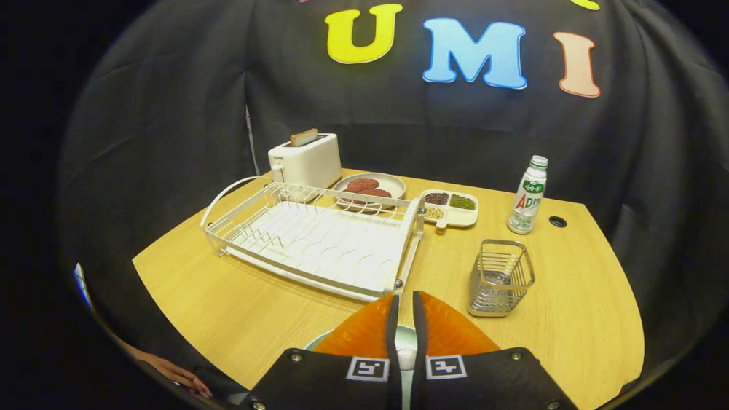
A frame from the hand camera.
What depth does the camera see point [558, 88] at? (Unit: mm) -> 479mm.
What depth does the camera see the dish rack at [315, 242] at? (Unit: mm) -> 461mm.
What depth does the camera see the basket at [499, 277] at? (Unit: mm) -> 317mm.
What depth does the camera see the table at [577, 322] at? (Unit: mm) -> 208mm.
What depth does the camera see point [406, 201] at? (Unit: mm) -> 462mm.
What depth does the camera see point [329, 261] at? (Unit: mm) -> 411mm.
